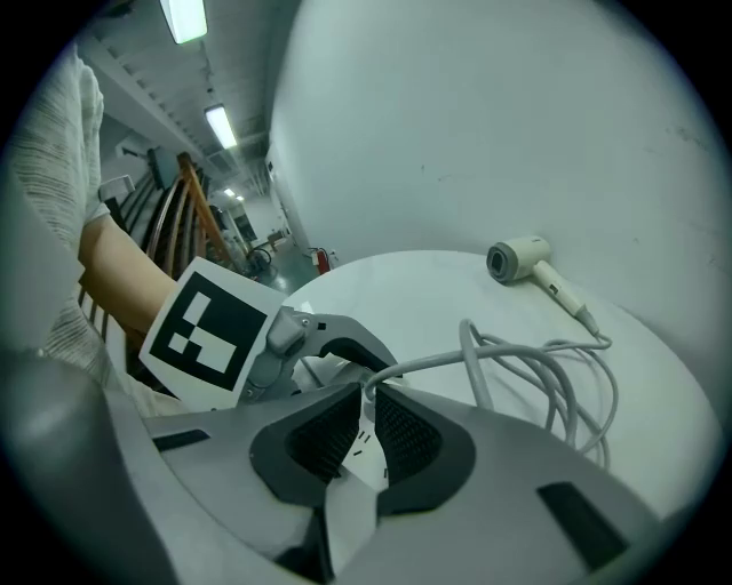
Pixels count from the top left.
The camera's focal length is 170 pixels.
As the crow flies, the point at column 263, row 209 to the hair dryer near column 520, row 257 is 4934 mm.
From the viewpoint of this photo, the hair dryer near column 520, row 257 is 228 mm away.
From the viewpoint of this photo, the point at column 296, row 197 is 1953 mm away.
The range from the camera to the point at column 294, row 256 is 3545 mm.
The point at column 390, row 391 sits 89 mm from the camera.
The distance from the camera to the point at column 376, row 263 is 465 mm.
